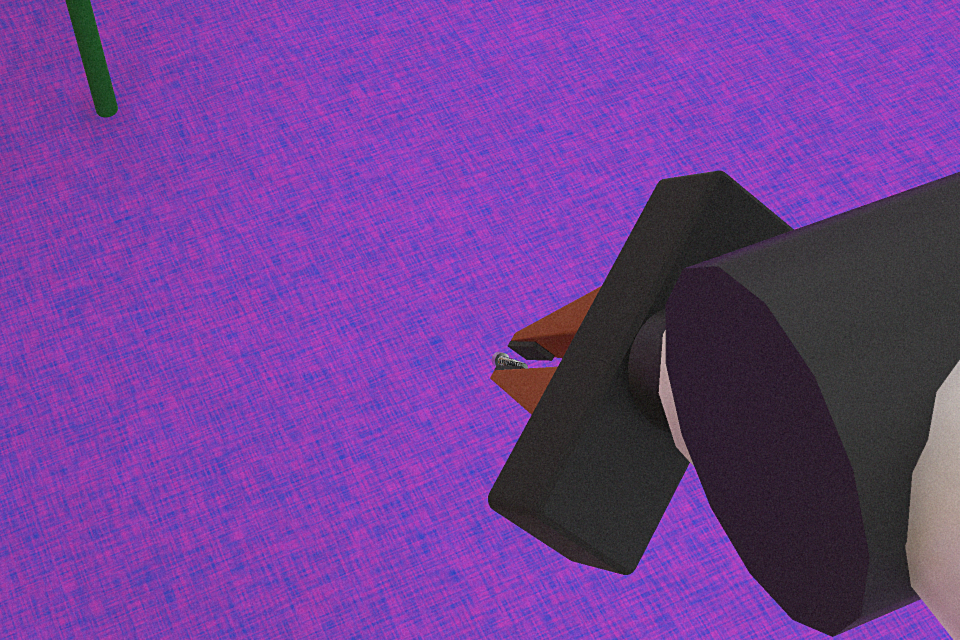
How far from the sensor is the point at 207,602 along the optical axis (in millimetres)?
1565

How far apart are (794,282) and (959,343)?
0.04 meters

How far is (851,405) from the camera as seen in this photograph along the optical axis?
1.093 ft

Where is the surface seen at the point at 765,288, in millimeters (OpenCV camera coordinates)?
(65, -7, 350)

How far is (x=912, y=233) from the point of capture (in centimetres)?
36.0

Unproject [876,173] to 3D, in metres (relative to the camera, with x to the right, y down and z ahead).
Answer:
(0.491, -0.181, 1.915)

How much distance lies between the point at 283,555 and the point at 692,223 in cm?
116.8

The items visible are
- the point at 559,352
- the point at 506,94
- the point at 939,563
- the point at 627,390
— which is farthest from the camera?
the point at 506,94

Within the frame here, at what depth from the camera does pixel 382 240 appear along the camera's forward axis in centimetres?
184.6

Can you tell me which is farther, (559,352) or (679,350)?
(559,352)

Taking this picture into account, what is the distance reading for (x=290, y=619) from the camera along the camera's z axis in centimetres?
155.4

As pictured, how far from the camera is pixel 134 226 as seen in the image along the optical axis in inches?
73.11

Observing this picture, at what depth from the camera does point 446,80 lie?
78.97 inches

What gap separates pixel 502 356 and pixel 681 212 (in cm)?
12.0

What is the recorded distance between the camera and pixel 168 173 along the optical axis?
190.8 cm

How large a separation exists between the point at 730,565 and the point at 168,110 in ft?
3.01

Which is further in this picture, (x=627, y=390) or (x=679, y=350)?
(x=627, y=390)

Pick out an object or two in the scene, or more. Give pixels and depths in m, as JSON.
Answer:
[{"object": "bolt", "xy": [505, 360], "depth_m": 0.590}]
